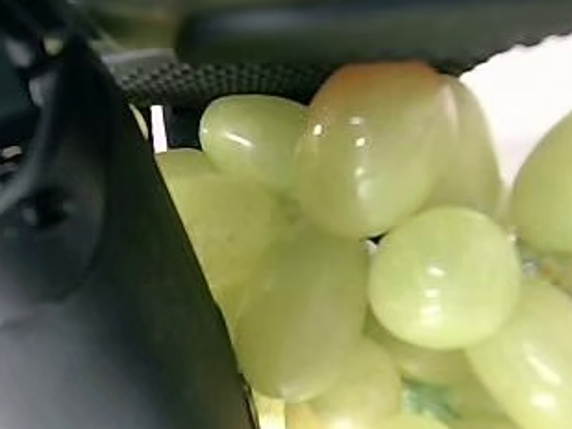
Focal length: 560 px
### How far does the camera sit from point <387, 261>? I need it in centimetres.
9.1 centimeters.

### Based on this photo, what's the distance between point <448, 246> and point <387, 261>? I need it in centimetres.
0.9 centimeters.

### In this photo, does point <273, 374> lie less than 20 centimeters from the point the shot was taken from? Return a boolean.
True

